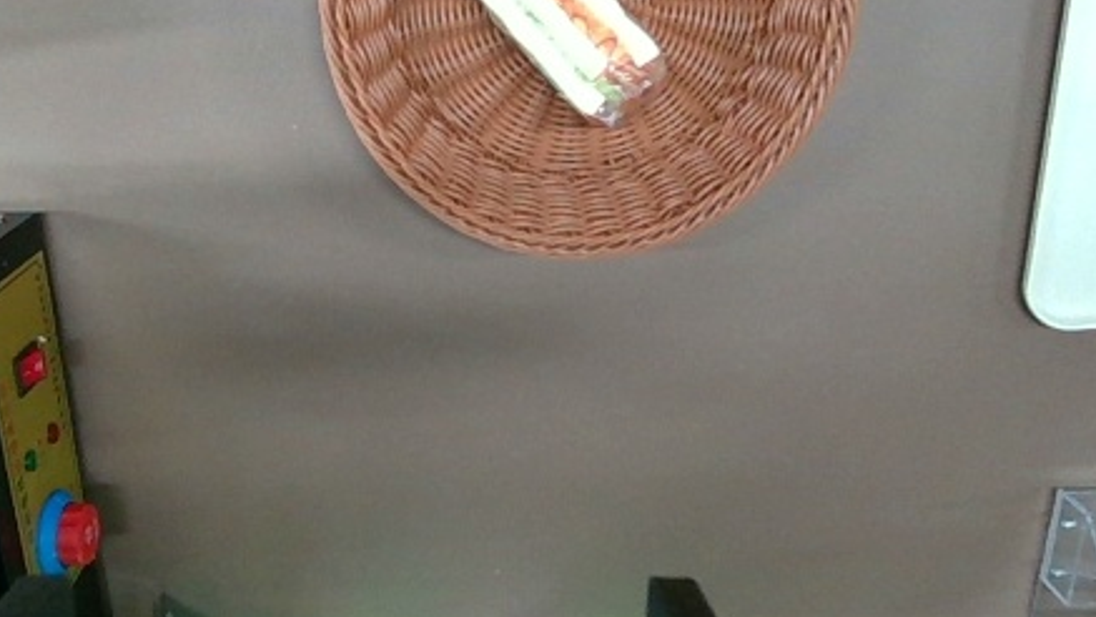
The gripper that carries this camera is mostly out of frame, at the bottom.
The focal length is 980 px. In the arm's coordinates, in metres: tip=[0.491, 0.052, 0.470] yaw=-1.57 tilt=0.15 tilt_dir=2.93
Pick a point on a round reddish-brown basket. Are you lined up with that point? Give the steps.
Round reddish-brown basket: pixel (460, 169)
Spot straight below the gripper: (439, 138)
Offset right in the image ≈ 0.013 m
Offset up in the image ≈ -0.018 m
Image right, in the arm's axes = (cos(yaw), sin(yaw)) = (cos(-1.57), sin(-1.57)) = (0.001, -1.000)
Image up, in the arm's axes = (-sin(yaw), cos(yaw)) = (1.000, 0.001)
Move = offset right × image right + offset up × image up = 0.013 × (0.001, -1.000) + (-0.018) × (1.000, 0.001) = (-0.018, -0.013) m
Target = tip + move = (0.491, 0.052) + (-0.018, -0.013) = (0.473, 0.039) m
Length of the move = √((-0.018)² + (-0.013)²) = 0.022 m
Lined up (within 0.02 m)? 0.022 ≥ 0.02, so no
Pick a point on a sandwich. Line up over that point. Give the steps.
Sandwich: pixel (558, 1)
Spot straight below the gripper: (439, 138)
Offset right in the image ≈ 0.064 m
Offset up in the image ≈ 0.082 m
Image right, in the arm's axes = (cos(yaw), sin(yaw)) = (cos(-1.57), sin(-1.57)) = (0.001, -1.000)
Image up, in the arm's axes = (-sin(yaw), cos(yaw)) = (1.000, 0.001)
Move = offset right × image right + offset up × image up = 0.064 × (0.001, -1.000) + 0.082 × (1.000, 0.001) = (0.082, -0.064) m
Target = tip + move = (0.491, 0.052) + (0.082, -0.064) = (0.573, -0.012) m
Length of the move = √(0.082² + (-0.064)²) = 0.104 m
Lined up to begin with (within 0.02 m)? 0.104 ≥ 0.02, so no
